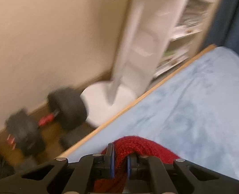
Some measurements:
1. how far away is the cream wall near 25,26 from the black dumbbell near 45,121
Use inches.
Looks like 15.6 in.
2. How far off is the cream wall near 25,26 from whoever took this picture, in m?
Estimated at 0.445 m.
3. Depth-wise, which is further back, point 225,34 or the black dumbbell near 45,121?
Point 225,34 is further.
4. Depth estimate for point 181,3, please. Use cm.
Approximately 56.1 cm.
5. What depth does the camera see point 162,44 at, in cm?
Point 162,44 sits about 71.1 cm away.
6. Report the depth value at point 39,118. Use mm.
704 mm or so.
